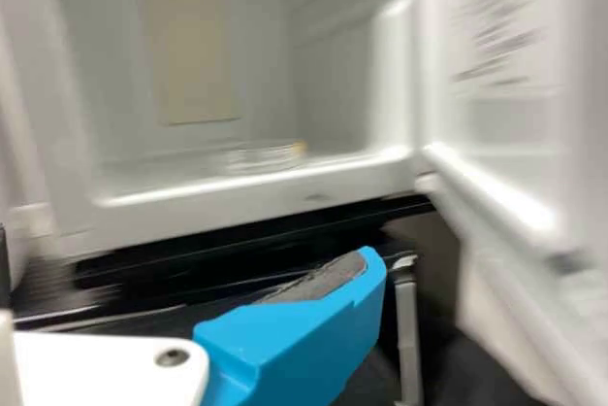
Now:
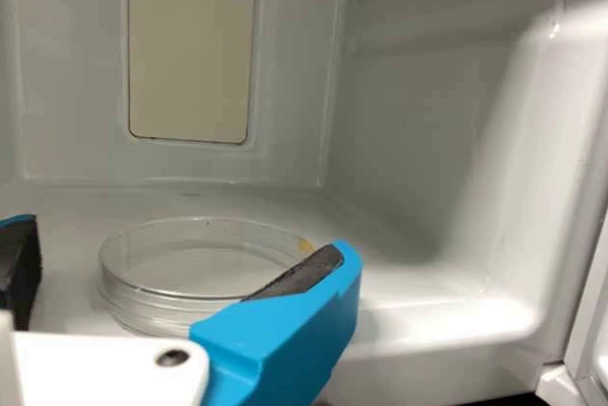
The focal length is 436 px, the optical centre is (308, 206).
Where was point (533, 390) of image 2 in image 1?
[413, 188]
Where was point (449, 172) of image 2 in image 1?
[362, 101]
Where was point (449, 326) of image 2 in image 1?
[365, 160]
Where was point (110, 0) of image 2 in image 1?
[142, 41]
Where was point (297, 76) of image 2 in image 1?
[266, 73]
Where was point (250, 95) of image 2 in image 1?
[238, 90]
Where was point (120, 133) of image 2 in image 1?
[158, 126]
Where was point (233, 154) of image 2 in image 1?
[232, 131]
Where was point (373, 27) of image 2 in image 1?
[309, 33]
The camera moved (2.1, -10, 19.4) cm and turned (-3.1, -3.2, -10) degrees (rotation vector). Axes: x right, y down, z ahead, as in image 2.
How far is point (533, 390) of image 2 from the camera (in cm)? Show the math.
Same point in image 1: (413, 188)
Lens distortion: small
Corrected for the turn = (413, 188) rotated by (3.1, 3.2, 10) degrees = (443, 185)
Parallax in y = 185 - 390 = -205 px
Pixels from centre = 185 - 206 = -21 px
Depth = (focal length * move down - pixels from centre * move ahead) / parallax = (436 * (-10) - (-21) * 19.4) / (-205) = (-4360 - (-407.4)) / (-205) = -3952.6 / (-205) = 19.3 cm
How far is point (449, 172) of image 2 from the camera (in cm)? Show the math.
Same point in image 1: (362, 101)
Lens distortion: small
Corrected for the turn = (362, 101) rotated by (3.1, 3.2, 10) degrees = (408, 88)
Parallax in y = 88 - 172 = -84 px
Pixels from centre = 88 - 206 = -118 px
Depth = (focal length * move down - pixels from centre * move ahead) / parallax = (436 * (-10) - (-118) * 19.4) / (-84) = (-4360 - (-2289.2)) / (-84) = -2070.8 / (-84) = 24.7 cm
